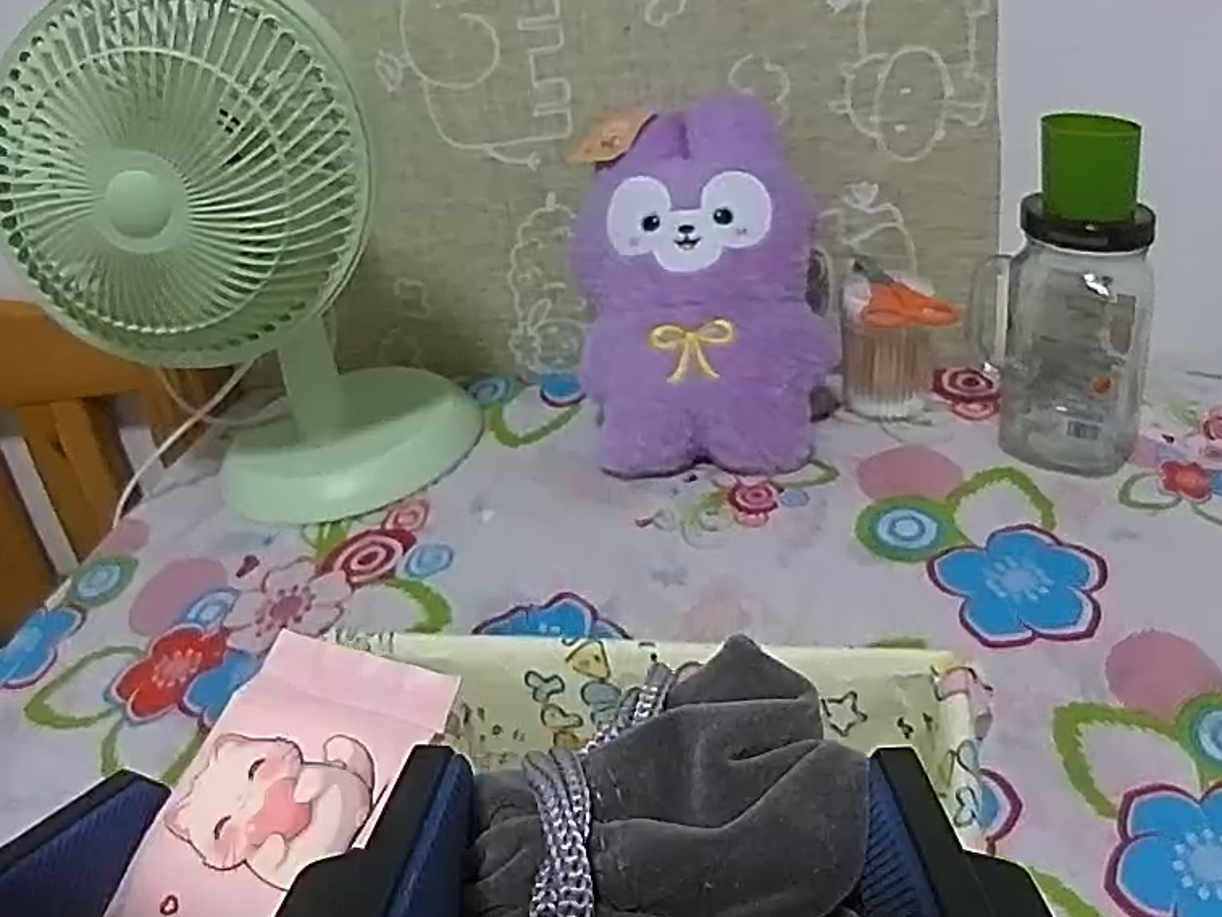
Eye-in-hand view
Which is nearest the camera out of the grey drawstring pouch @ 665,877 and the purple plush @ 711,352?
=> The grey drawstring pouch
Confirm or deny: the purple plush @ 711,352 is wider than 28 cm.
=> Nope
